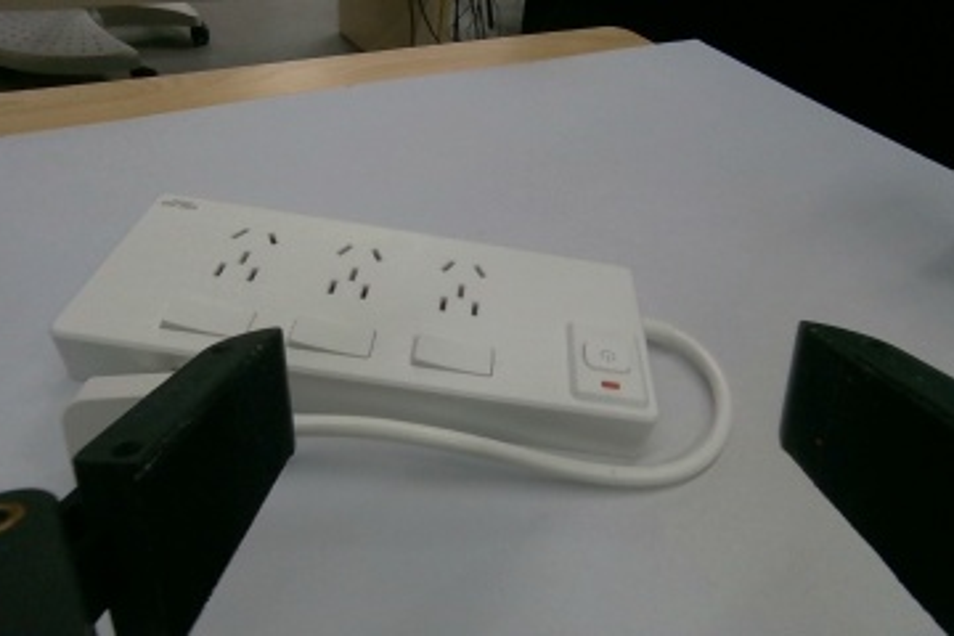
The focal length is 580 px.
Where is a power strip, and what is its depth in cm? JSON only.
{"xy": [475, 337], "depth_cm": 21.8}
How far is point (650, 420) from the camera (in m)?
0.204
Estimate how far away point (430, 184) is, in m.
0.330
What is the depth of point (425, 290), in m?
0.232
